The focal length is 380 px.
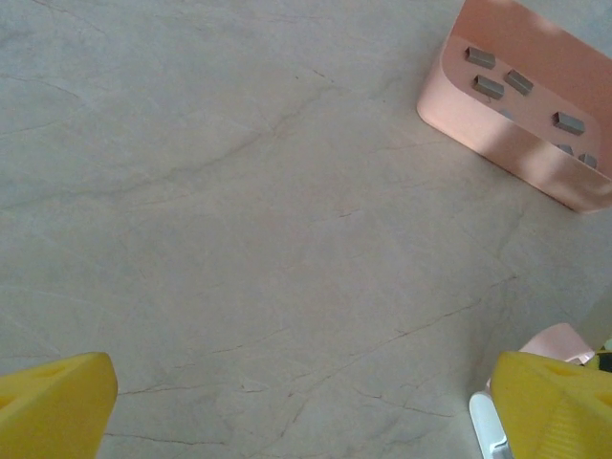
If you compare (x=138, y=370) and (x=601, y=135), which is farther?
(x=601, y=135)

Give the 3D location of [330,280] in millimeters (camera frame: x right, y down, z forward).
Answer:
(18, 29, 221)

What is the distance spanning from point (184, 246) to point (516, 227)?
233 mm

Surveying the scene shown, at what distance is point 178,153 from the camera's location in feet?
0.745

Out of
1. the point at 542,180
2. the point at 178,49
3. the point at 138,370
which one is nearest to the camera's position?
the point at 138,370

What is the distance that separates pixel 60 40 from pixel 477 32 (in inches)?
12.85

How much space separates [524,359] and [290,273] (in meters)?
0.145

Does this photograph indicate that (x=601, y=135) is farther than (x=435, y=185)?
Yes

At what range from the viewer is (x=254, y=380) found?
0.191 m

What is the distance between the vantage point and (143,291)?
19.3 centimetres

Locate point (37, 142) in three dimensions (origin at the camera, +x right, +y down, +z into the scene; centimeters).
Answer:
(-14.7, -5.0, 20.8)

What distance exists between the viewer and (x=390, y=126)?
0.278 metres

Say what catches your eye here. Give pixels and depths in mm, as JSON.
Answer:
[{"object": "staples", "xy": [489, 87], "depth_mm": 313}, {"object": "tray", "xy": [497, 143], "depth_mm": 271}]

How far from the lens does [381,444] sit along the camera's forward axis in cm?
19.4

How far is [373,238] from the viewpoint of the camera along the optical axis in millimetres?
239

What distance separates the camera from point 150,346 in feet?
0.605

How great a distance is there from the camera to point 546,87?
0.341m

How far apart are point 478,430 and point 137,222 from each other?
220 mm
